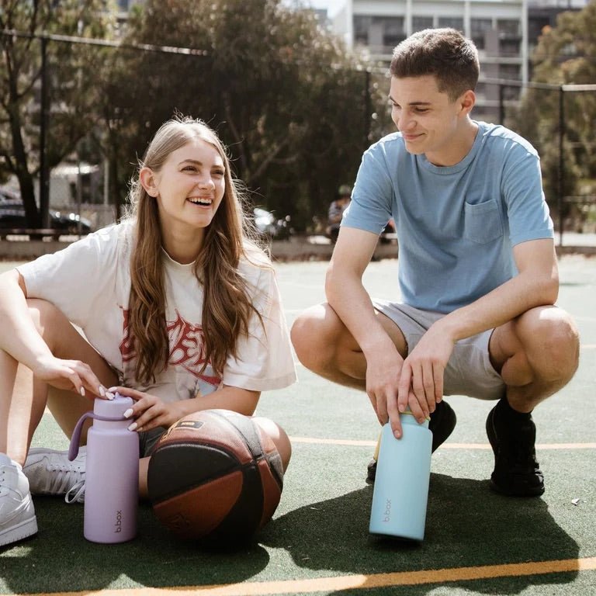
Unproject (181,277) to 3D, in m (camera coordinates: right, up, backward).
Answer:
(-0.41, 0.07, -3.10)

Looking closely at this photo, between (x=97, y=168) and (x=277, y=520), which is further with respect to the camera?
(x=97, y=168)

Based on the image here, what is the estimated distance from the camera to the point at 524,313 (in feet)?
9.37

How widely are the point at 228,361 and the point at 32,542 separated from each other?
2.74ft

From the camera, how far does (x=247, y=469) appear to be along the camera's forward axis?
8.10ft

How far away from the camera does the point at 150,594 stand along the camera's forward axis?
219cm

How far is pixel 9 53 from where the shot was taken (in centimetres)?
1598

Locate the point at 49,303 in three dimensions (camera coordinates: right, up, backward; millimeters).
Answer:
(-823, -19, -2926)

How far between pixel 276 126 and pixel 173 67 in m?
2.67

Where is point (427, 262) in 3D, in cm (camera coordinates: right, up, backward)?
(47, 13, -324)

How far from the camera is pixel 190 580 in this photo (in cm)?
229

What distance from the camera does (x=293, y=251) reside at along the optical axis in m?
15.4

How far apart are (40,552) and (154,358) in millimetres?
774

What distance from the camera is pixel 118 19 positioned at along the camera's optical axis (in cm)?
2497

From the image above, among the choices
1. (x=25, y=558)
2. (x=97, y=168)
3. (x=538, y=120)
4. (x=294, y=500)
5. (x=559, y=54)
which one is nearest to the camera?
(x=25, y=558)

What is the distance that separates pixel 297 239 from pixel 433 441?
14341 mm

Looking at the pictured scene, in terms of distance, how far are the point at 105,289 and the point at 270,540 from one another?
1.03m

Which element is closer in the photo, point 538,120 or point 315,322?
point 315,322

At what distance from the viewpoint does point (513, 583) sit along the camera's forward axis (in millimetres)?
2287

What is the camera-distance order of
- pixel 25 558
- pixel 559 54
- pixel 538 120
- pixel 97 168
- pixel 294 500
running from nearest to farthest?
pixel 25 558 < pixel 294 500 < pixel 97 168 < pixel 538 120 < pixel 559 54

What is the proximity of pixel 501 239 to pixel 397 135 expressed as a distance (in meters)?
0.54

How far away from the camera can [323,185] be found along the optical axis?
18.9 m

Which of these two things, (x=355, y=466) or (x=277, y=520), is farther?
(x=355, y=466)
